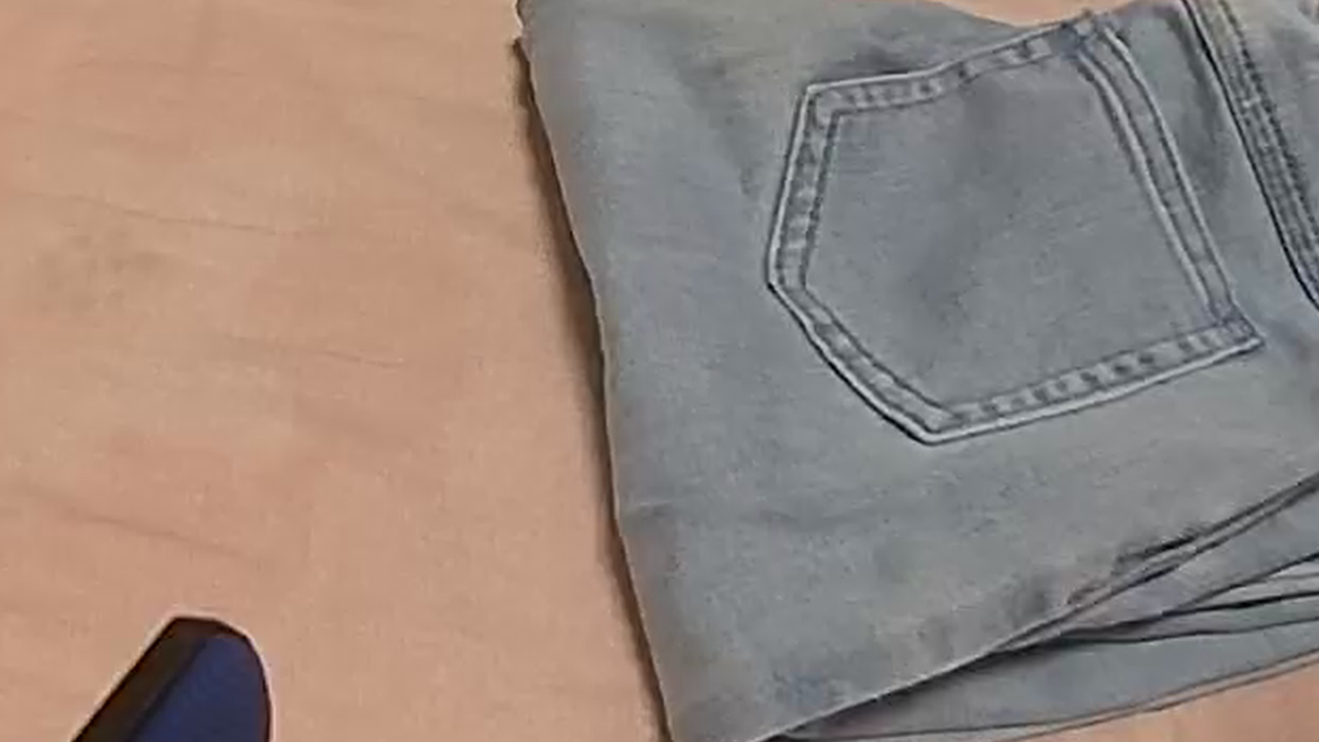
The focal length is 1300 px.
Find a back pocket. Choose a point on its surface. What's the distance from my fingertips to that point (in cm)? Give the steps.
Where the fingertips would meet: at (831, 601), depth: about 13.1 cm
Back pocket: at (993, 246), depth: about 28.0 cm
Ahead = object depth - fingertip depth = 28.0 - 13.1 = 14.9 cm
Right of the fingertips: about 3.5 cm
Down from the fingertips: about -3.8 cm
Total distance = sqrt(ahead^2 + right^2 + down^2) = sqrt(14.9^2 + 3.5^2 + (-3.8)^2) = 15.8 cm
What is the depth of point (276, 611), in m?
0.221
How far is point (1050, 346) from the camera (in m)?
0.269
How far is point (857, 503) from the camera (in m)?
0.236
